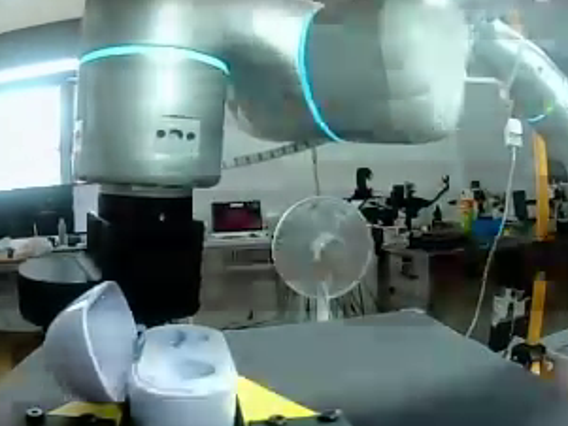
The range offset of pixel (429, 408) beyond the pale grey earbud case at pixel (182, 409) is 11 inches.
The range offset of pixel (244, 206) beyond pixel (202, 163) is 94 inches.
The range offset of pixel (455, 193) beyond pixel (295, 212) is 68 inches.
The range offset of pixel (319, 166) beyond pixel (387, 330) is 88 inches.
Between pixel (295, 212) and the pale grey earbud case at pixel (182, 409), the distance is 46 inches.
The vector from pixel (429, 408) to pixel (244, 206) has a length of 91 inches.
